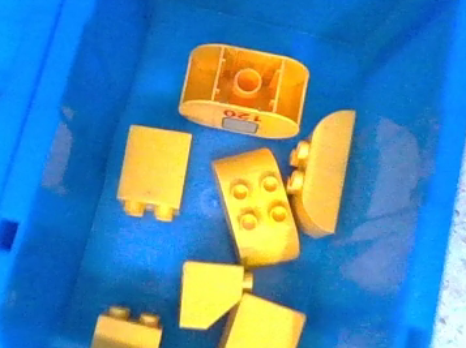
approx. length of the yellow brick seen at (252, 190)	6.0 centimeters
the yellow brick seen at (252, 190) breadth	3.2 centimeters
